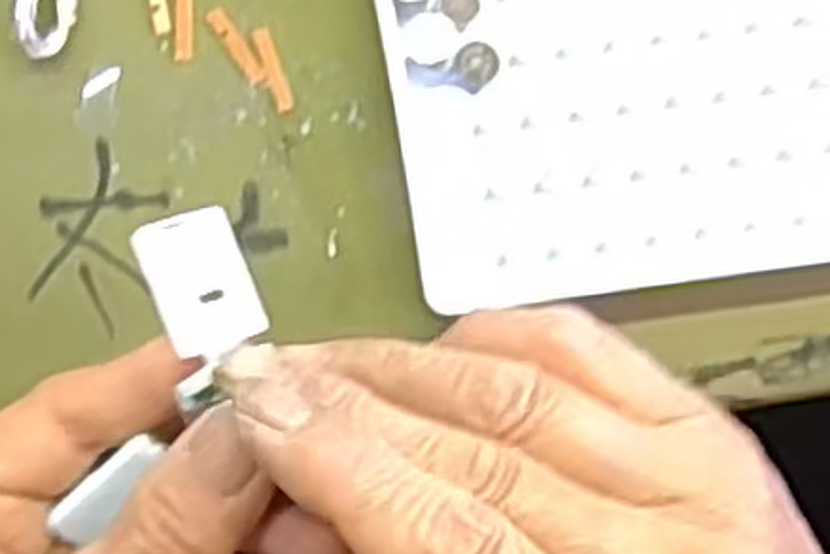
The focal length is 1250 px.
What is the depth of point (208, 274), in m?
0.244
